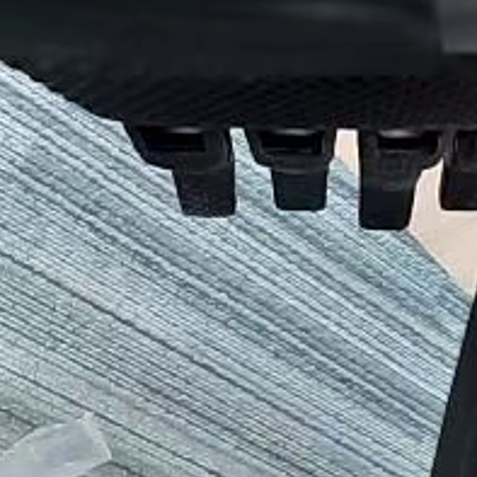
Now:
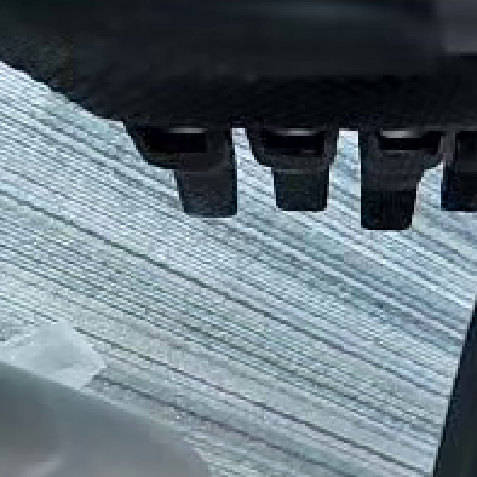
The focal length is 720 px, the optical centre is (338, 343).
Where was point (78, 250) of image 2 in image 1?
[44, 301]
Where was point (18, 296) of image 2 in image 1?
out of view
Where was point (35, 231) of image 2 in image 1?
[0, 277]
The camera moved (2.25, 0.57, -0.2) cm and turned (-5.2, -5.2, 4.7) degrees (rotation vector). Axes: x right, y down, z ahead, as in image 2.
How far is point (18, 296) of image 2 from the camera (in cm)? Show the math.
Same point in image 1: out of view, so can't triangulate
Depth by eye ≈ 47.5 cm
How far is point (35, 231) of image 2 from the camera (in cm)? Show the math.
Same point in image 1: (0, 277)
Lens distortion: small
Corrected for the turn = (0, 277) rotated by (5.2, 5.2, -4.7) degrees = (67, 239)
Shift in x = 67 - 35 = 32 px
Pixels from centre = 67 - 338 = -271 px
Depth = (focal length * move right - pixels from centre * move ahead) / shift = (720 * 2.25 - (-271) * (-0.2)) / 32 = (1620 - 54.2) / 32 = 1565.8 / 32 = 48.9 cm
